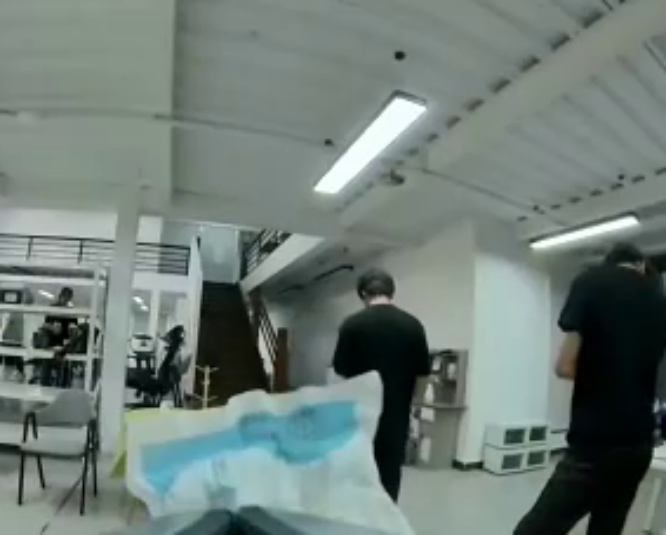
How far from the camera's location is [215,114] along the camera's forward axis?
259.3cm

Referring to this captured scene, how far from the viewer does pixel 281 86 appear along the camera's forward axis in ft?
7.730

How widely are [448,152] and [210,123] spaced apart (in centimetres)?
178.8

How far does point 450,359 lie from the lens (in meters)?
4.052

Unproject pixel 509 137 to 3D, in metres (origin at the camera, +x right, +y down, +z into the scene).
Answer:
(1.421, -1.040, 2.839)

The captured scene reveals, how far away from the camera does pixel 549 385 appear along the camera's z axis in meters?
4.296

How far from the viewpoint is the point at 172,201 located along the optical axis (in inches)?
148.16

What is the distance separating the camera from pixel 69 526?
1345 millimetres

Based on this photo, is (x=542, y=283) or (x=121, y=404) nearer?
(x=121, y=404)

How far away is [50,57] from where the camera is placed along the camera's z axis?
1.698m

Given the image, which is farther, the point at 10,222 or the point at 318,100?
the point at 10,222

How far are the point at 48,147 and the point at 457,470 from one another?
530.4 cm

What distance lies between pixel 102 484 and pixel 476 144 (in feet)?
12.435

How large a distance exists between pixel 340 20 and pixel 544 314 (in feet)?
13.547

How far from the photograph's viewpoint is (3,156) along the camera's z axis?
2516 millimetres

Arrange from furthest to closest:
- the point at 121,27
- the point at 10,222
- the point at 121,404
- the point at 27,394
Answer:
the point at 10,222 > the point at 121,404 > the point at 27,394 > the point at 121,27

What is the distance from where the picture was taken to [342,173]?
104.41 inches

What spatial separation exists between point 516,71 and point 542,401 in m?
3.759

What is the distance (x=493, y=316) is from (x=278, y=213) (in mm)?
2741

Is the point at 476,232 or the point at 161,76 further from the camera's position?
the point at 476,232

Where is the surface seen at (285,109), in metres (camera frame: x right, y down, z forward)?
(-0.308, -1.180, 2.609)

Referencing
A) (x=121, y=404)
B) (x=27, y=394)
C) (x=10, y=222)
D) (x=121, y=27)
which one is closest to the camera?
(x=121, y=27)

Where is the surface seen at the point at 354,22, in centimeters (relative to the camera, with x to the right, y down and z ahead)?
(17.4, -135.0, 187.8)
